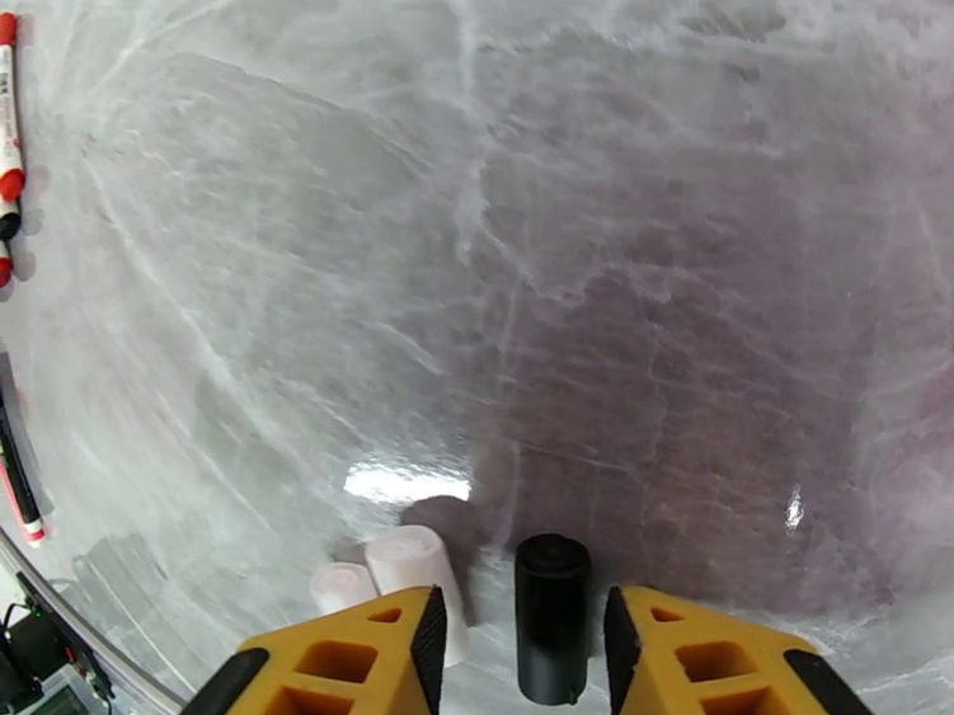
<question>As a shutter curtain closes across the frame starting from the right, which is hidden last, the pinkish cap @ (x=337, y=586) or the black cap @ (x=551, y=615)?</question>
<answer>The pinkish cap.</answer>
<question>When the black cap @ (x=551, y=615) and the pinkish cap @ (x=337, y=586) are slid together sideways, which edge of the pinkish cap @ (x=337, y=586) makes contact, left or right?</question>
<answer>Right.</answer>
